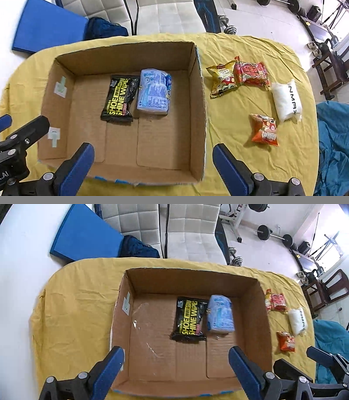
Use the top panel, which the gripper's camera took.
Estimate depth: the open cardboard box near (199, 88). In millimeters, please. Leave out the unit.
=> 258
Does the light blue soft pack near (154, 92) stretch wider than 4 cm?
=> yep
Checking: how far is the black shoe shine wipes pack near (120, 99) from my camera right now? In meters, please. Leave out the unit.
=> 0.35
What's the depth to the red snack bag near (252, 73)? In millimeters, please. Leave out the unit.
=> 328
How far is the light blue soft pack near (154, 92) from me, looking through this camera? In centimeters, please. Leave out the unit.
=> 32
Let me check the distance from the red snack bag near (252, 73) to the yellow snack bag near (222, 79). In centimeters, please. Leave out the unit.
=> 11
